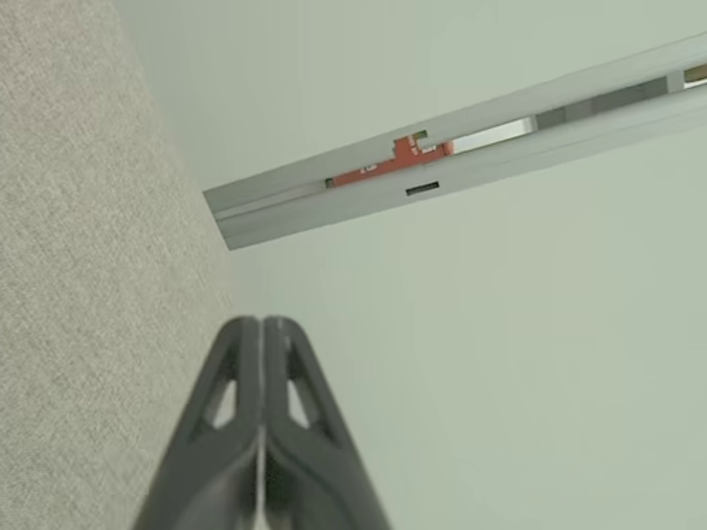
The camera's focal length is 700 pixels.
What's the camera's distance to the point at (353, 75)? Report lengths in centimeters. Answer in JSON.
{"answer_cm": 71.8}

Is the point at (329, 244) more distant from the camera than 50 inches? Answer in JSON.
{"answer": false}

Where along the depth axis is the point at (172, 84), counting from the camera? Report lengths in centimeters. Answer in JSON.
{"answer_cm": 72.0}

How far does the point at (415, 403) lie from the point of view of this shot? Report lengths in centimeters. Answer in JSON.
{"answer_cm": 91.8}

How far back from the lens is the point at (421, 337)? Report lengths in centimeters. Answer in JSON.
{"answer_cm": 86.8}

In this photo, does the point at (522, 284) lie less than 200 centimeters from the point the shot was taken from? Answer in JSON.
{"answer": true}

